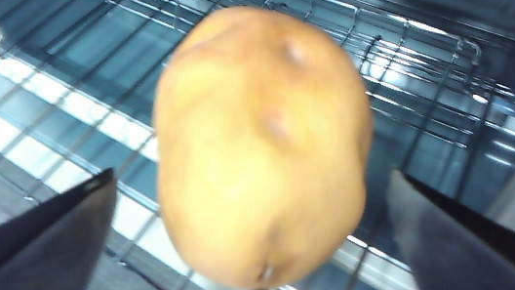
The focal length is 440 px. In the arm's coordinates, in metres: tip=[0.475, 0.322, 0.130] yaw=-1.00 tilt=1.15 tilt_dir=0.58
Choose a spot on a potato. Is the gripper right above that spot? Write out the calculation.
Potato: at (264, 146)
Spot straight below the gripper: (254, 179)
Offset right in the picture ~ 0.002 m
Offset up in the picture ~ -0.008 m, after correcting for the viewing angle (in raw pixels, the point is above the landing spot)
Picture right, in the arm's axes = (cos(yaw), sin(yaw)) = (cos(-1.00), sin(-1.00)) = (0.540, -0.841)
Picture up, in the arm's axes = (-sin(yaw), cos(yaw)) = (0.841, 0.540)
Move = offset right * picture right + offset up * picture up = 0.002 * (0.540, -0.841) + (-0.008) * (0.841, 0.540) = (-0.006, -0.006) m
New position = tip + move = (0.475, 0.322) + (-0.006, -0.006) = (0.469, 0.316) m
Length of the move = sqrt((-0.006)**2 + (-0.006)**2) = 0.008 m
Lined up (within 0.02 m)? 0.008 < 0.02, so yes
